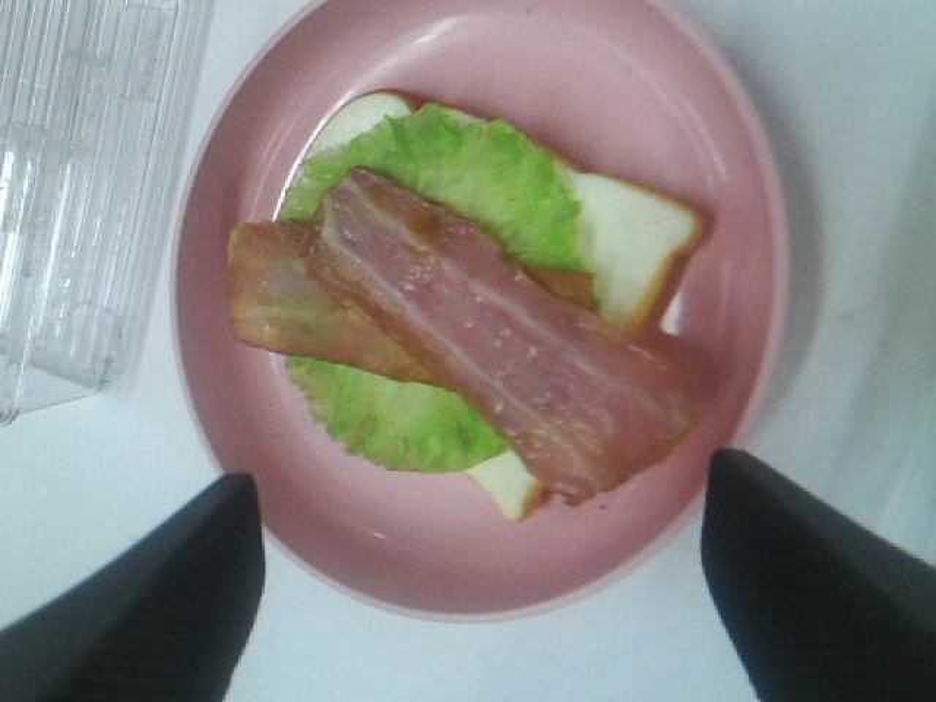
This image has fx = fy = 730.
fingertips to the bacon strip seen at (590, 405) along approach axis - 3 inches
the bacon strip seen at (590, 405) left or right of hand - right
